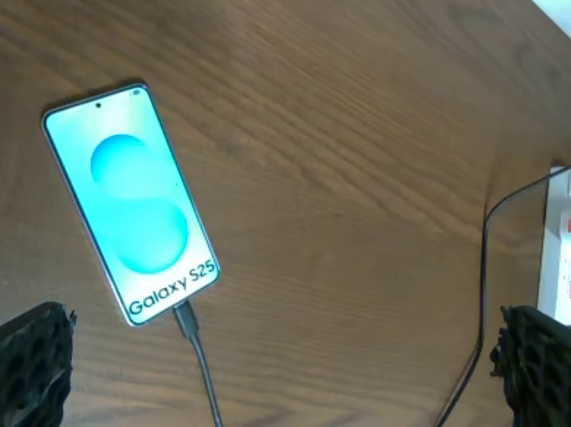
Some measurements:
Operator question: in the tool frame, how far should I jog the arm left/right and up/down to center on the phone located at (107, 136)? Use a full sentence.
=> The alignment correction needed for the phone located at (107, 136) in the end effector's frame is 11.0 cm to the left and 4.2 cm down.
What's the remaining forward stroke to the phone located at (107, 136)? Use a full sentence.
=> Measured along the approach axis, the fingertips are short of the phone located at (107, 136) by 20.2 cm.
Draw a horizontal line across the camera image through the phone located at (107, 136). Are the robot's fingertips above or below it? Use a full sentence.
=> The robot's fingertips appear below the phone located at (107, 136) in the camera image.
